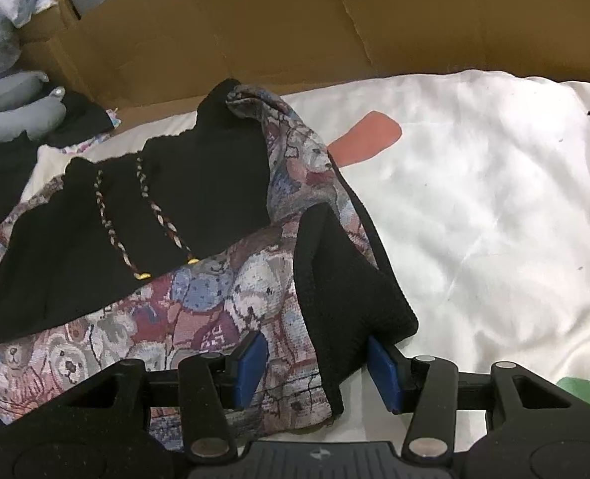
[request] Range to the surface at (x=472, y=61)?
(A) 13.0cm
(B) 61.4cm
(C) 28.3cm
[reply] C
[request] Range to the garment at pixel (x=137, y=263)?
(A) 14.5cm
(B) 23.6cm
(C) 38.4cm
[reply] B
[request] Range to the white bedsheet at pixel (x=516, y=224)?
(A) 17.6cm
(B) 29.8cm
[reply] A
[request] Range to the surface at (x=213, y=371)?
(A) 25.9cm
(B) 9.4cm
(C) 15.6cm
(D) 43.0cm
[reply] B
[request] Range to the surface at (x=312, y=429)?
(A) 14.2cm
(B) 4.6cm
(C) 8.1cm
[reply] A
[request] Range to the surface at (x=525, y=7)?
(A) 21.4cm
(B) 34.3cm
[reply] A
